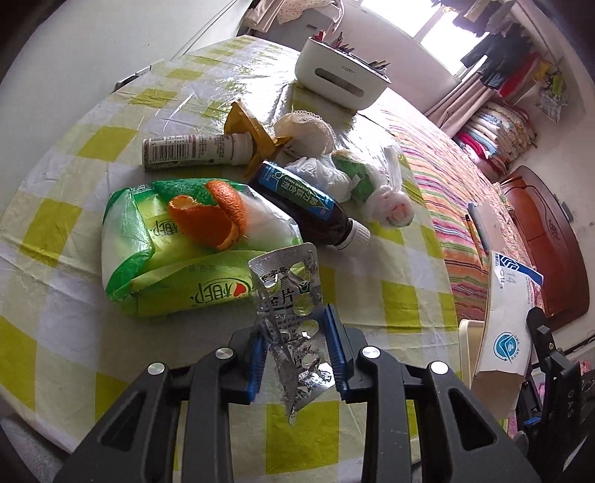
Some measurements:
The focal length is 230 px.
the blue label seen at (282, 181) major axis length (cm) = 6.1
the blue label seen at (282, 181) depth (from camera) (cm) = 16.3
